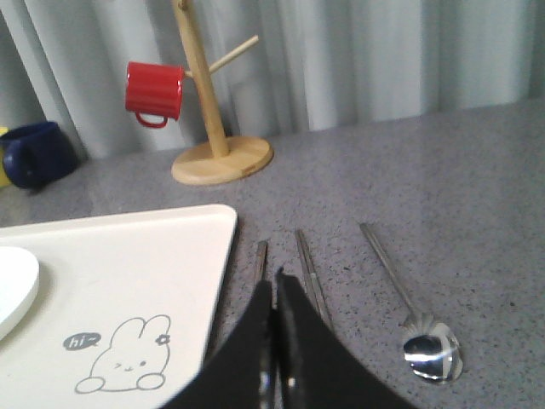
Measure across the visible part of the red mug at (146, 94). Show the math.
Physical size ≈ 6.7 cm
Endpoints: (126, 93), (182, 97)
Apparent size = √((182 − 126)² + (97 − 93)²) = 56 px
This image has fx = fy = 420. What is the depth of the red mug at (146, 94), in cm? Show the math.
Depth = focal length × physical size ÷ apparent size = 420 × 6.7 ÷ 56 = 50.2 cm
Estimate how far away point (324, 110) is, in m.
0.658
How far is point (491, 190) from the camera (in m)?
0.441
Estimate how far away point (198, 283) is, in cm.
38.5
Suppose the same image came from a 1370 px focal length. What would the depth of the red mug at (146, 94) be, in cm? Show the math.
Depth = focal length × physical size ÷ apparent size = 1370 × 6.7 ÷ 56 = 163.9 cm
